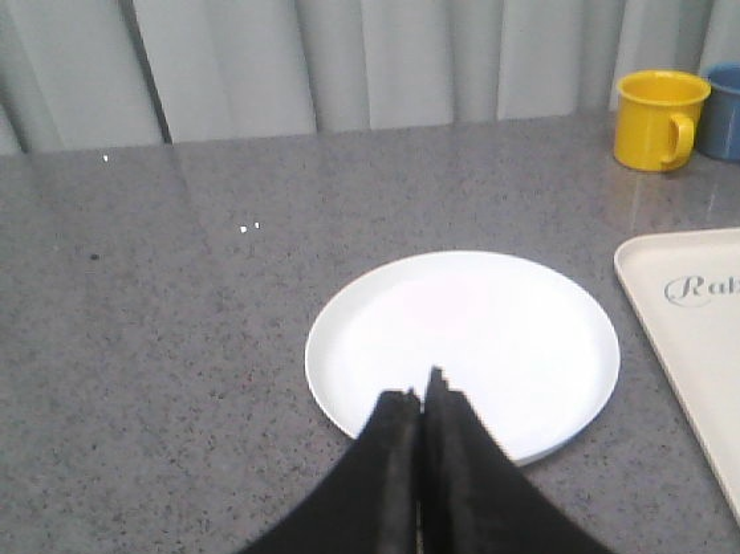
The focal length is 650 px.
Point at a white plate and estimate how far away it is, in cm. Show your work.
Location: (513, 332)
Edges: (313, 327), (617, 376)
Size in the image = √((617 − 313)² + (376 − 327)²) = 308 px
Actual size ≈ 18.6 cm
Depth = focal length × actual size ÷ size in the image = 650 × 18.6 ÷ 308 = 39.3 cm
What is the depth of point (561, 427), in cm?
35.4
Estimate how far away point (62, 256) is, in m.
0.53
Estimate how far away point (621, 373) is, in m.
0.39
